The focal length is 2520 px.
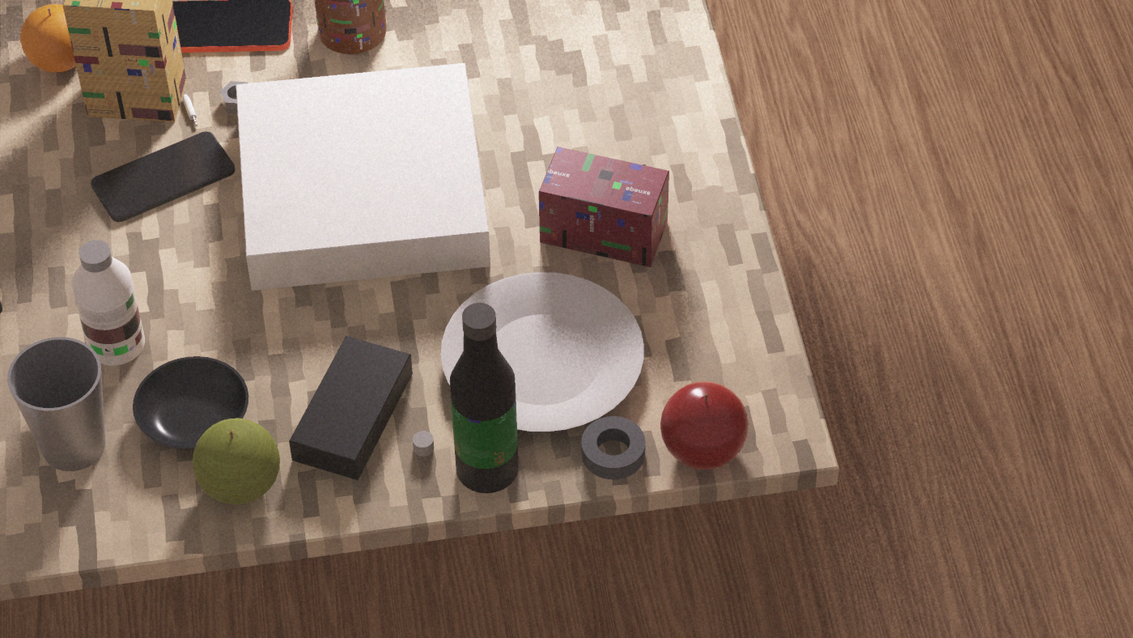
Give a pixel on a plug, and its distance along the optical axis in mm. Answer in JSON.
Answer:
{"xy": [189, 109], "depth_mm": 2709}

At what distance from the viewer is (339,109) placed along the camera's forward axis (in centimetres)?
264.3

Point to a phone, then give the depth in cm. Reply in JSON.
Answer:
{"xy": [234, 25], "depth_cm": 278.9}

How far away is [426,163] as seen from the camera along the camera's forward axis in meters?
2.594

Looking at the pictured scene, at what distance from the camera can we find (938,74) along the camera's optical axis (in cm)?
361.6

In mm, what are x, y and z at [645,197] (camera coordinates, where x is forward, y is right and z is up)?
(2529, 79, 121)

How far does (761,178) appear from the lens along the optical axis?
3.493 meters

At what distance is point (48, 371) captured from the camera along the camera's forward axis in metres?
2.400

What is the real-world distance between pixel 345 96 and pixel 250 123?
4.09 inches

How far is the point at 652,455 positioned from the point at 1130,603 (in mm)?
892

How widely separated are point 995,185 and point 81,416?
156.6 cm

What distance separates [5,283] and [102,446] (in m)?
0.248

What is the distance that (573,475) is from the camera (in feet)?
7.913

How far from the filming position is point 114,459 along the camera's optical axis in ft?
7.966

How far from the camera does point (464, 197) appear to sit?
2.563 m

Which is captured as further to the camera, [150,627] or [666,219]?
[150,627]

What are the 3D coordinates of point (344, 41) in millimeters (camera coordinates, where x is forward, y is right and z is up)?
(2749, -242, 302)

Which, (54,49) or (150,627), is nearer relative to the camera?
(54,49)

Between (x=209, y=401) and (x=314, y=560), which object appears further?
(x=314, y=560)
